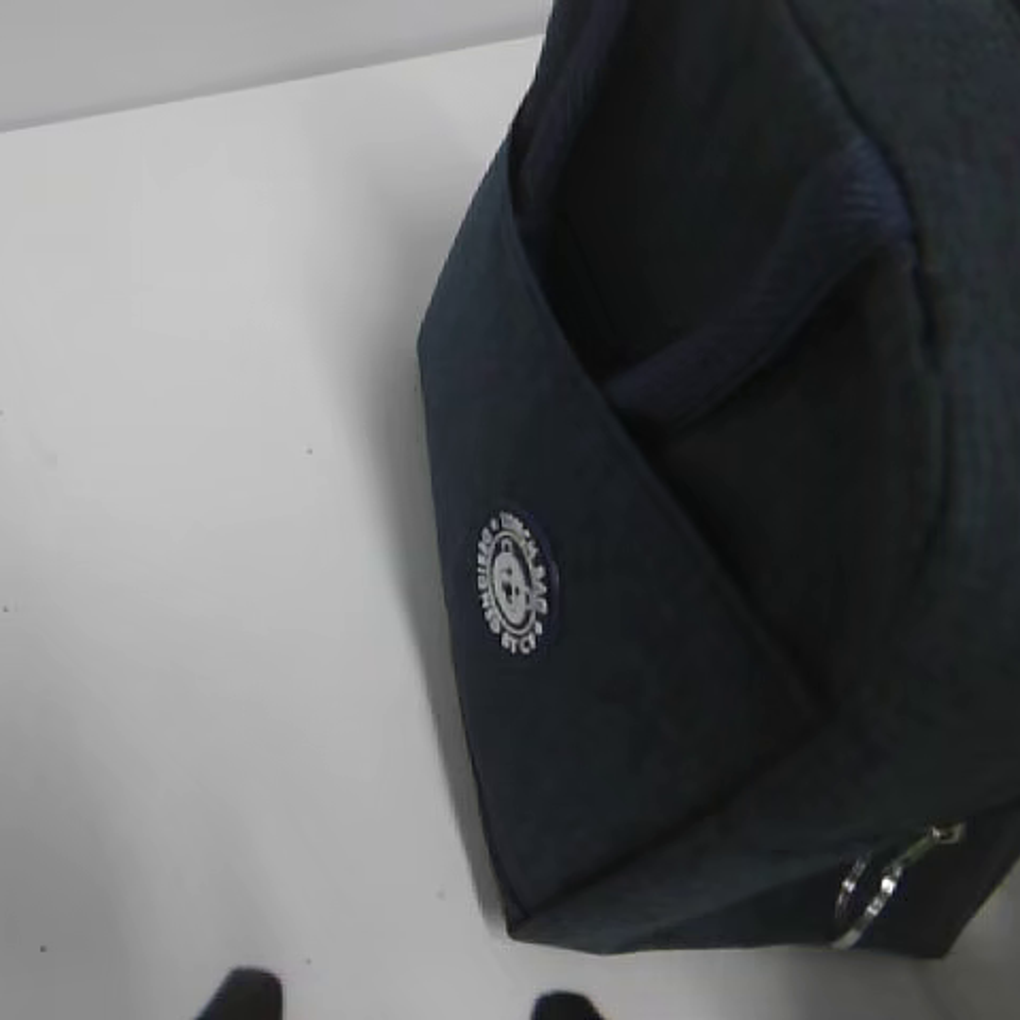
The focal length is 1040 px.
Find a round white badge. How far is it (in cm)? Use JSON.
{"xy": [511, 581], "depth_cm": 26.7}
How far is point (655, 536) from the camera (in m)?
0.215
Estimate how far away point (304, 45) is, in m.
0.466
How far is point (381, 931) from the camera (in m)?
0.291
